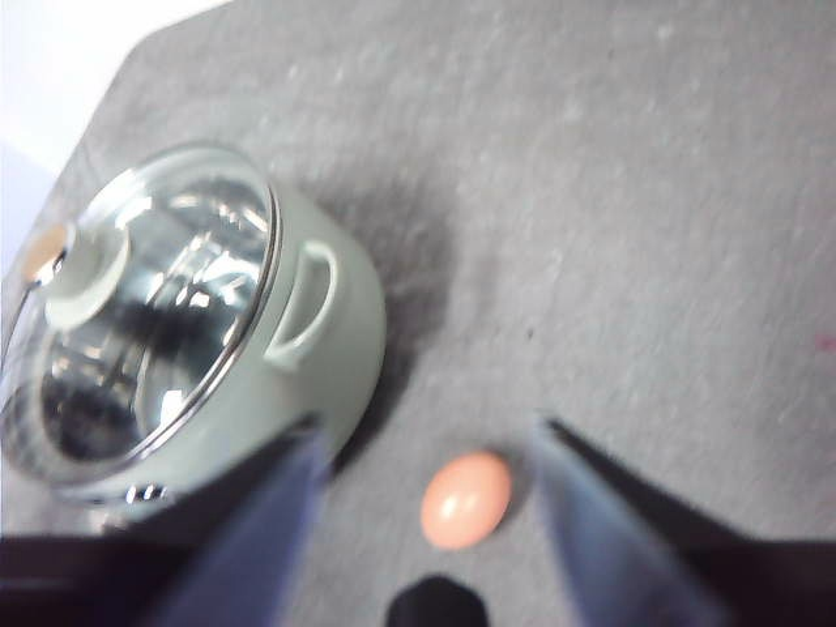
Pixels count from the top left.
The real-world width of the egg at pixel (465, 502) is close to 1.7 inches.
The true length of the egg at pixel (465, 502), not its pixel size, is 2.4 inches.
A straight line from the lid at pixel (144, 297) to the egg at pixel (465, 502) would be 11.3 inches long.
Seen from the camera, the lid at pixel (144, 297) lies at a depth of 17.5 inches.
